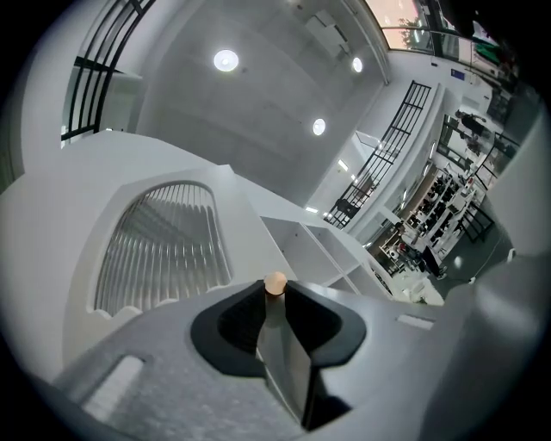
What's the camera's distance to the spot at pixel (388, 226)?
241.8 inches
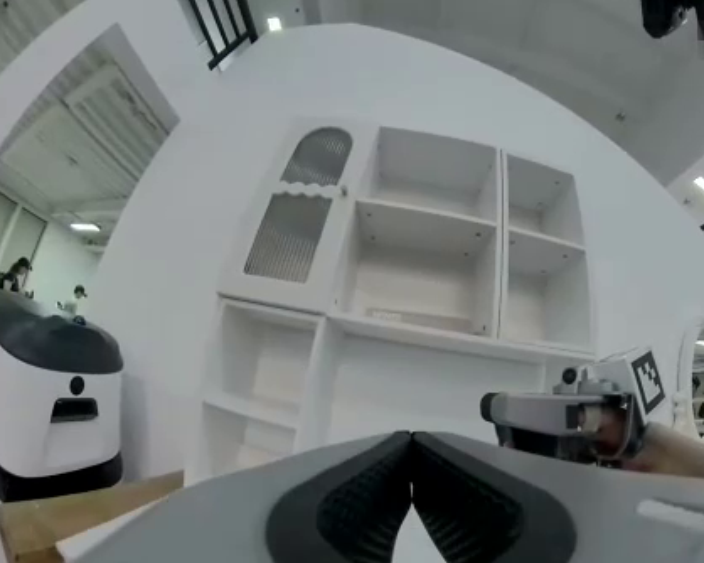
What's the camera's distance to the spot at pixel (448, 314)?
30.8 inches
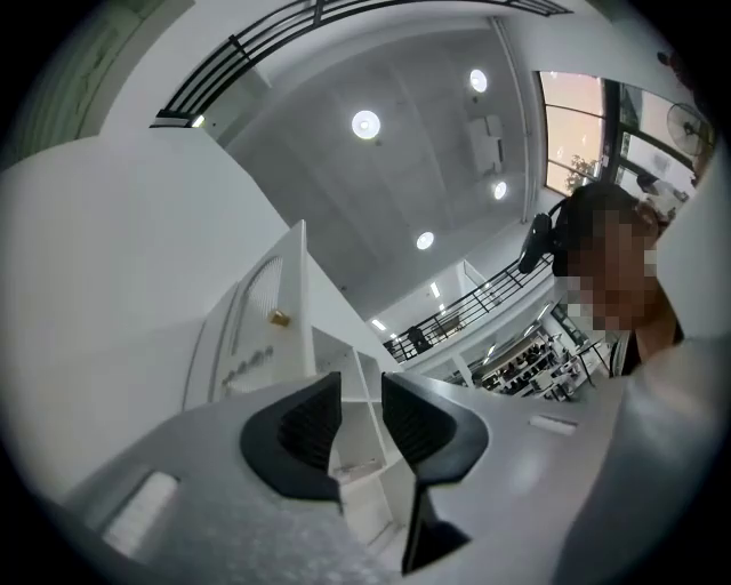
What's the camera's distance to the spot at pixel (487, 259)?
210.5 inches
